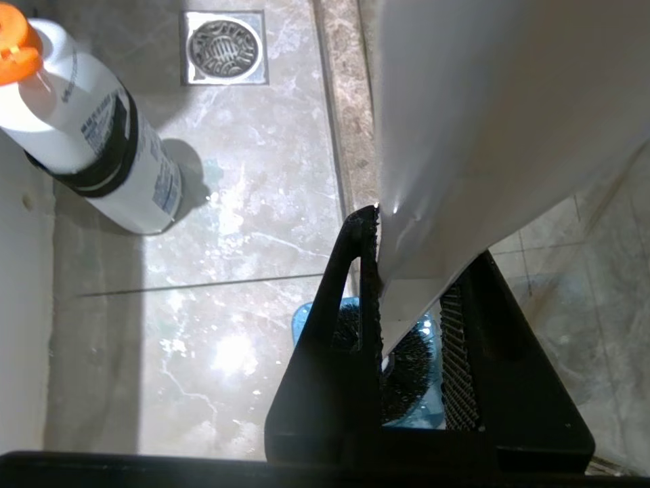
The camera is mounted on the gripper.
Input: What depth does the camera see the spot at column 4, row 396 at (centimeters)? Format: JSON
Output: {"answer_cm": 38.7}
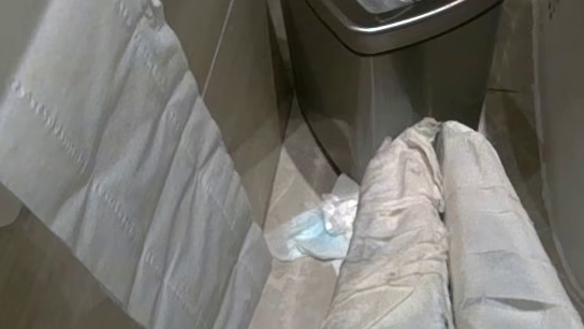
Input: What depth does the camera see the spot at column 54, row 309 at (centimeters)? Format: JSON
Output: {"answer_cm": 41.2}
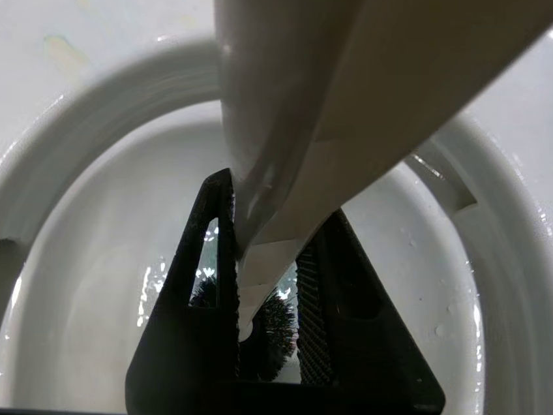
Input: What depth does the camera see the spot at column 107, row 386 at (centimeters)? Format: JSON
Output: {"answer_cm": 28.5}
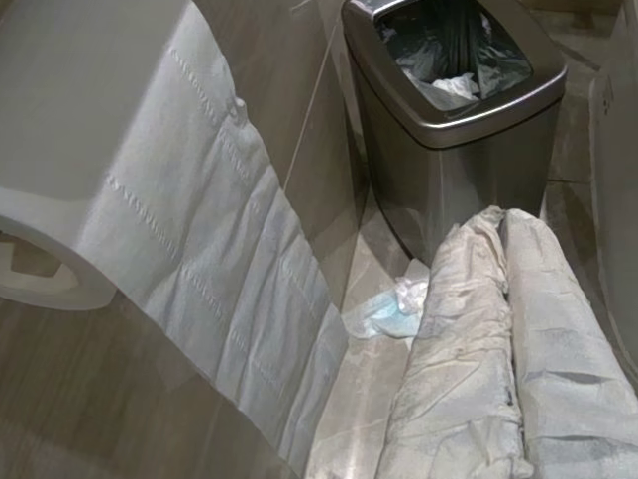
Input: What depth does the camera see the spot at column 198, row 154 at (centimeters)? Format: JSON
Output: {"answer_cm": 24.9}
